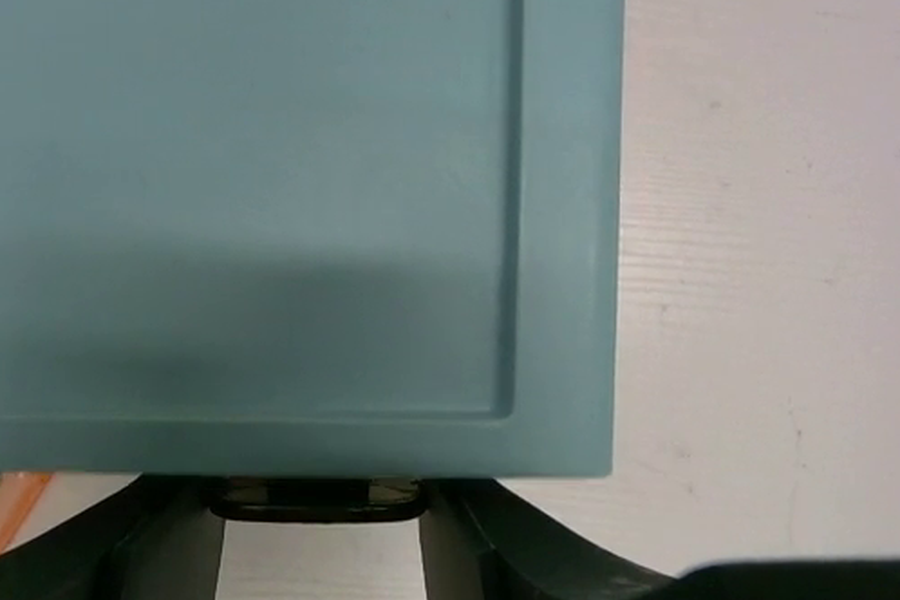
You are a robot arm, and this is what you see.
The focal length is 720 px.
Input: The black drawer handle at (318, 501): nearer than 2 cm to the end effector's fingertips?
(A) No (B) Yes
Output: A
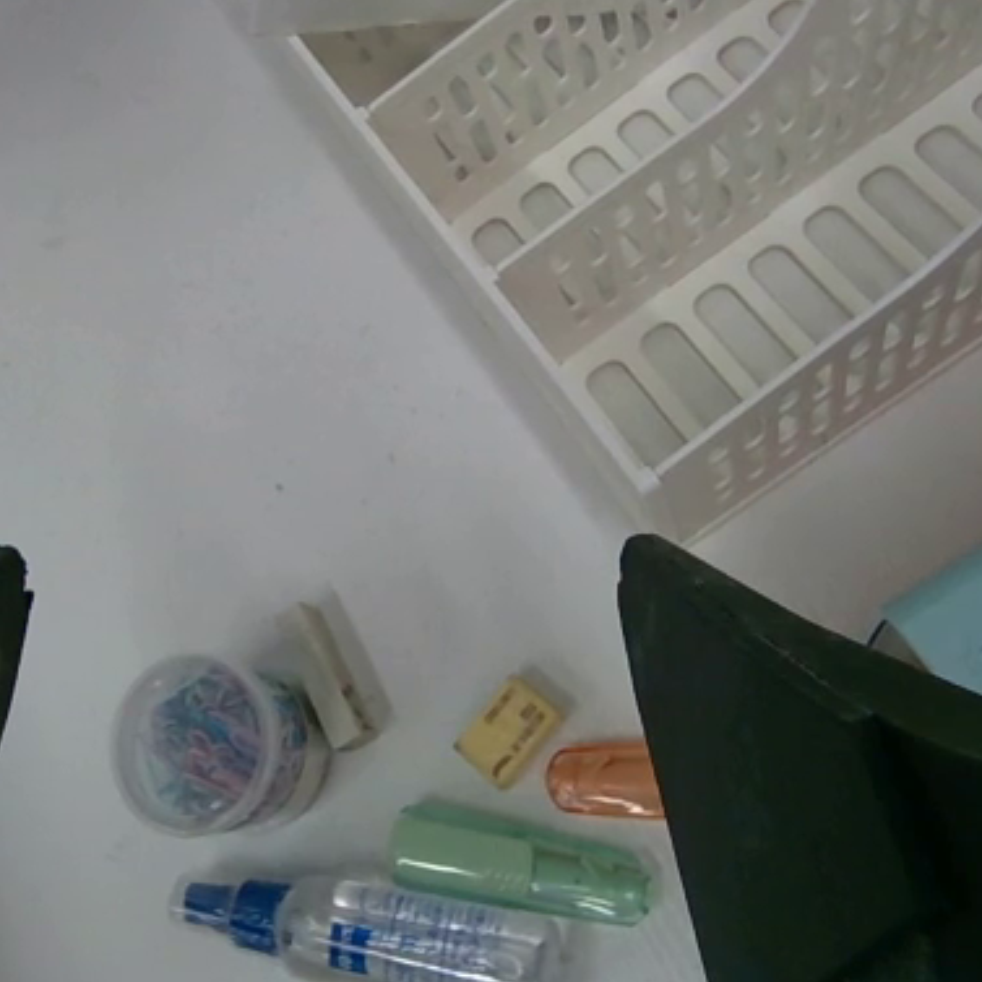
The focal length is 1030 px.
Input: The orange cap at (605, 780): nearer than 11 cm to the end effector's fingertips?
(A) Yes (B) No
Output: B
